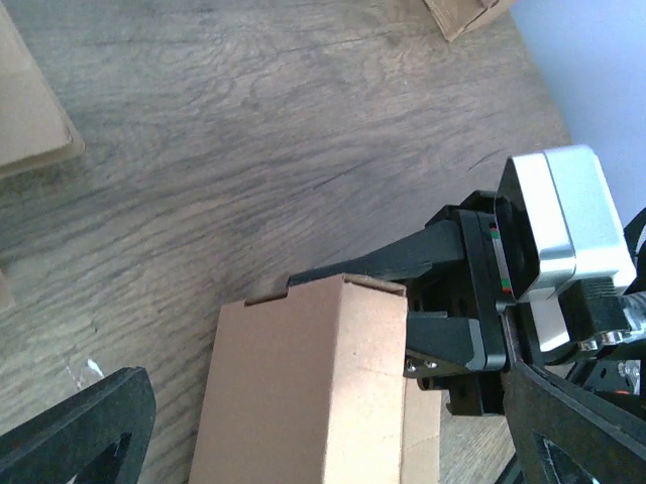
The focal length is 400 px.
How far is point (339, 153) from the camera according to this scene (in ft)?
1.092

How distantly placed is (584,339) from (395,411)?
0.064m

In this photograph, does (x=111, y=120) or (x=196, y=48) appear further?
(x=196, y=48)

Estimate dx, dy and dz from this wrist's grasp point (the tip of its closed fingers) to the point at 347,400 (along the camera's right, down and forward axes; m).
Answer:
(0.006, 0.016, 0.033)

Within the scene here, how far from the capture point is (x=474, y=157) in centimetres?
42.5

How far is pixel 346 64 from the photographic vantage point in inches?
14.13

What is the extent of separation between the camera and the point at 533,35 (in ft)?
1.832

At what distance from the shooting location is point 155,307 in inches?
9.34

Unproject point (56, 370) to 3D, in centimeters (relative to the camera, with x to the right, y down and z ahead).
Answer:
(-14.3, 6.6, 20.6)

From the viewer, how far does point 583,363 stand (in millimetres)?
443

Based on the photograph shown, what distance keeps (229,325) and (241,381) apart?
4.2 cm

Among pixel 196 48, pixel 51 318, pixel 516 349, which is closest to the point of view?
pixel 516 349

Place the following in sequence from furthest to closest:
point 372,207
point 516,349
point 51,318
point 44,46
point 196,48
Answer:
1. point 372,207
2. point 196,48
3. point 44,46
4. point 51,318
5. point 516,349

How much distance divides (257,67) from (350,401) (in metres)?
0.271

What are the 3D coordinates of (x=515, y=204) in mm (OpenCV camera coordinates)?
(60, -13, 126)

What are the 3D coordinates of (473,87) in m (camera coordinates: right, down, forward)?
(0.169, -0.183, 0.453)

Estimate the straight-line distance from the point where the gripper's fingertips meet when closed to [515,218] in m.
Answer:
0.082

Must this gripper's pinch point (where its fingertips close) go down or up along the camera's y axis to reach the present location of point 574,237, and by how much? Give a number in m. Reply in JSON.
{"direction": "up", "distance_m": 0.037}

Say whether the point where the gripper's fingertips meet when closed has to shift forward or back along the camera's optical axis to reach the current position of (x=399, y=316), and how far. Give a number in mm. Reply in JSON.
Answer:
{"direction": "forward", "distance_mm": 50}

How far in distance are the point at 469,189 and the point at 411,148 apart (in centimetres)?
8.2

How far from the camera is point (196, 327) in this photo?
24.6 cm

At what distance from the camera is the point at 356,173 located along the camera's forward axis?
0.338 meters

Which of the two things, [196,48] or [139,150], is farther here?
[196,48]

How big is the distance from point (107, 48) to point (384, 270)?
0.763ft

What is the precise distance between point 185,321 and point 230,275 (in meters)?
0.041

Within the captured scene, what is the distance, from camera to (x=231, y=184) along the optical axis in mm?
279

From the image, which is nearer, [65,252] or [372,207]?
[65,252]
